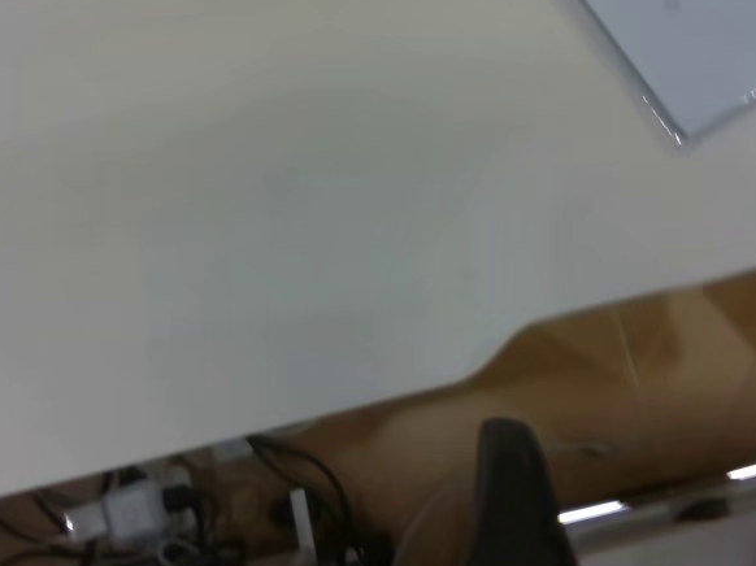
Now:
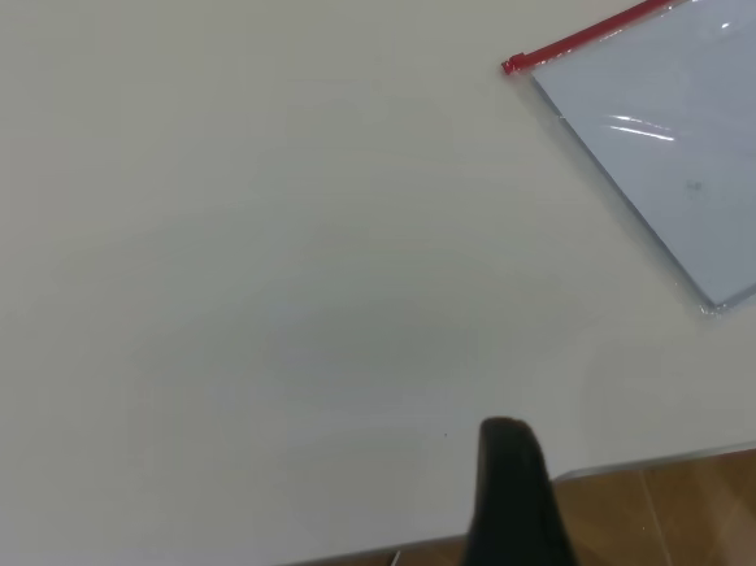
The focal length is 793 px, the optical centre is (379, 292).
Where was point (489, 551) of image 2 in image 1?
on the gripper
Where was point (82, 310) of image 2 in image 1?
[19, 185]
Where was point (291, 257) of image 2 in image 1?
[238, 110]
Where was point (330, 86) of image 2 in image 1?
out of view
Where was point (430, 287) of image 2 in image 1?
[391, 135]
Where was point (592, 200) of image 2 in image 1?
[562, 21]
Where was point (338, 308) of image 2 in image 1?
[295, 165]
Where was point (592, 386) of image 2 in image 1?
[562, 230]
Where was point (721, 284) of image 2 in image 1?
[695, 110]
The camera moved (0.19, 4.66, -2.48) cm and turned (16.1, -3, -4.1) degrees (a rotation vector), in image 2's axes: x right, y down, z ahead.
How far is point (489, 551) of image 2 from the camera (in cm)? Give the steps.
In image 1: it moves with the camera, so can't triangulate
Depth ≈ 8.9 cm
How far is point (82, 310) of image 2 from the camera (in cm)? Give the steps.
In image 1: (19, 185)
Lens distortion: small
Corrected for the turn = (19, 185) rotated by (-16.1, 3, 4.1) degrees = (69, 386)
Shift in y = 386 - 310 = 76 px
Pixels from centre = 386 - 292 = 94 px
Depth = (focal length · move down - pixels from centre · move ahead) / shift = (793 · 4.66 - 94 · (-2.48)) / 76 = (3695.38 - (-233.12)) / 76 = 3928.5 / 76 = 51.7 cm
